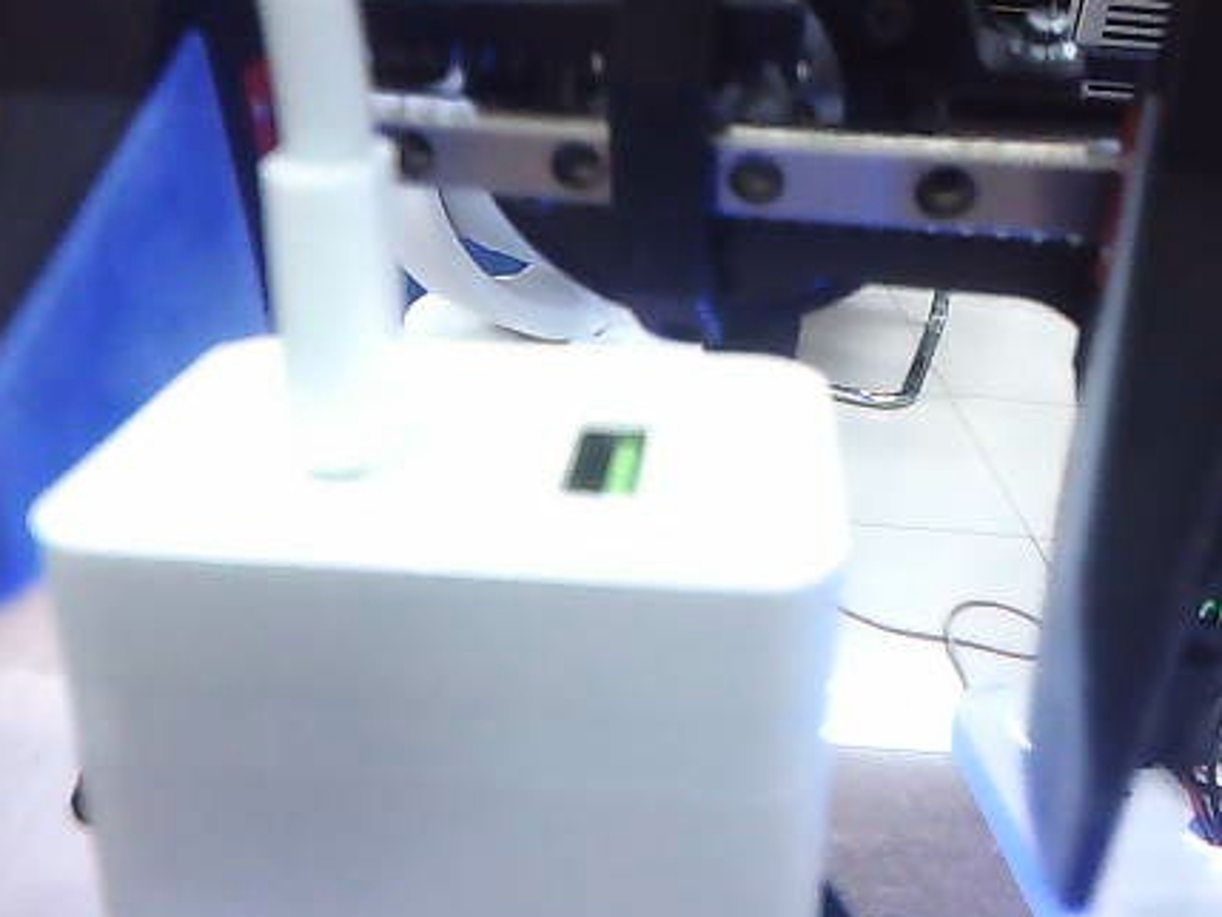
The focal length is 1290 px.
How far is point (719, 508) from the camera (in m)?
0.068
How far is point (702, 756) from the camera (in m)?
0.066
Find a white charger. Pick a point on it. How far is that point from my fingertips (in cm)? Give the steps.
Where the fingertips would meet: at (484, 900), depth ≈ 9.5 cm
White charger: at (448, 693), depth ≈ 6.6 cm
Ahead = object depth - fingertip depth = 6.6 - 9.5 = -2.9 cm
Right of the fingertips ≈ 0.1 cm
Down from the fingertips ≈ -2.2 cm
Total distance = sqrt(ahead^2 + right^2 + down^2) = sqrt((-2.9)^2 + 0.1^2 + (-2.2)^2) = 3.6 cm
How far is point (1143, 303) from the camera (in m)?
0.090
